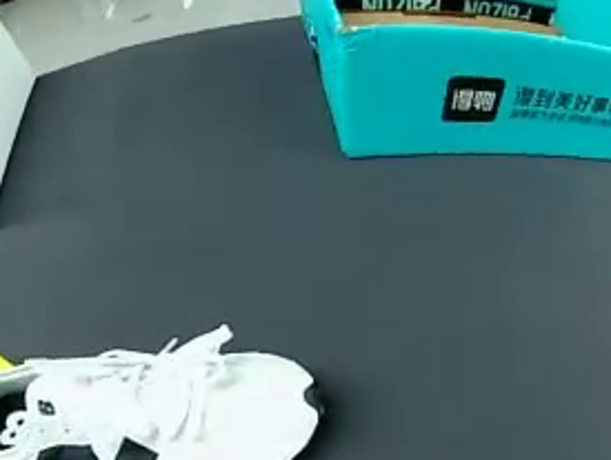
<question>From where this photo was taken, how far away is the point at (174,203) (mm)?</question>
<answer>Roughly 454 mm.</answer>
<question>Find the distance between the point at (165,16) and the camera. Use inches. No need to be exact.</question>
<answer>Roughly 84 in.</answer>
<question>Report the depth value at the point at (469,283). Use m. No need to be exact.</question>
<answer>Roughly 0.40 m.</answer>
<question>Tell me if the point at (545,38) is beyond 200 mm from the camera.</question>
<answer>Yep.</answer>
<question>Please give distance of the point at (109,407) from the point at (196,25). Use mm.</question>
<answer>Roughly 2146 mm.</answer>
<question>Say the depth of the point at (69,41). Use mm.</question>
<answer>Roughly 2150 mm.</answer>
